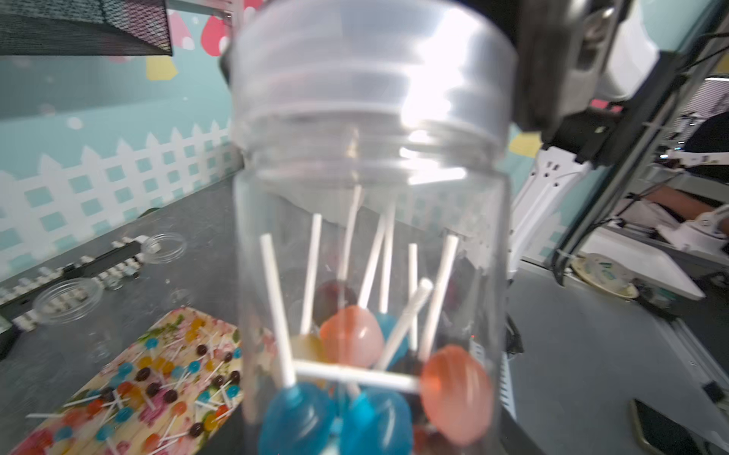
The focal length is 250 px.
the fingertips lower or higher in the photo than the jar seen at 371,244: lower
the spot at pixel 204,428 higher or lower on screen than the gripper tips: lower
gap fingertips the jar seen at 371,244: 5.7 cm
